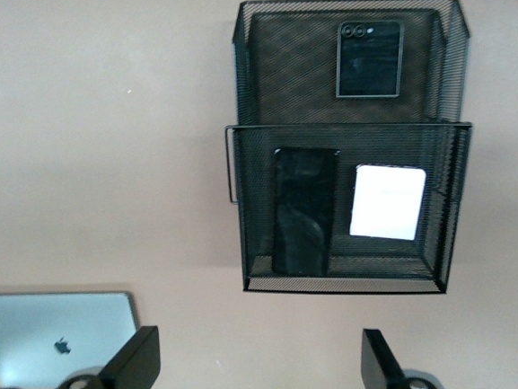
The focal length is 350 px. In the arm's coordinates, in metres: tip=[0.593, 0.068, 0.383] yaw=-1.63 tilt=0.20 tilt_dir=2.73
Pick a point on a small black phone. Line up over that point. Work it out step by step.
Small black phone: at (369, 51)
Spot straight below the gripper: (290, 198)
Error right in the image ≈ 0.091 m
Error up in the image ≈ 0.162 m
Image right, in the arm's axes = (cos(yaw), sin(yaw)) = (cos(-1.63), sin(-1.63)) = (-0.059, -0.998)
Image up, in the arm's axes = (-sin(yaw), cos(yaw)) = (0.998, -0.059)
Move = error right × image right + error up × image up = 0.091 × (-0.059, -0.998) + 0.162 × (0.998, -0.059) = (0.156, -0.100) m
New position = tip + move = (0.593, 0.068) + (0.156, -0.100) = (0.749, -0.032) m
Length of the move = √(0.156² + (-0.100)²) = 0.185 m
Lined up before the move (within 0.02 m)? 0.185 ≥ 0.02, so no
